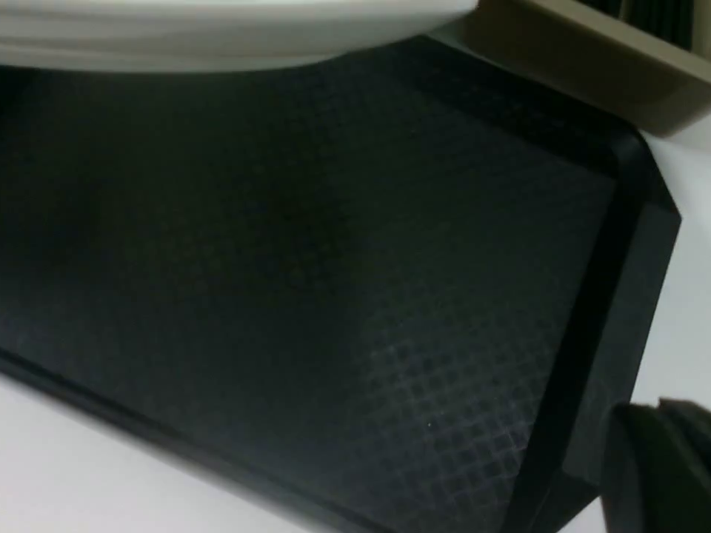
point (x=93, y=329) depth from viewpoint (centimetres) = 36.8
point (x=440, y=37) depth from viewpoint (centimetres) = 45.7
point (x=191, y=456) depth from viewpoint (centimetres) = 34.4
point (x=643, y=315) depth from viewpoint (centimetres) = 35.4
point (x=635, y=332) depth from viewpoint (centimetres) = 34.9
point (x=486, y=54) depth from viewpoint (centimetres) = 46.1
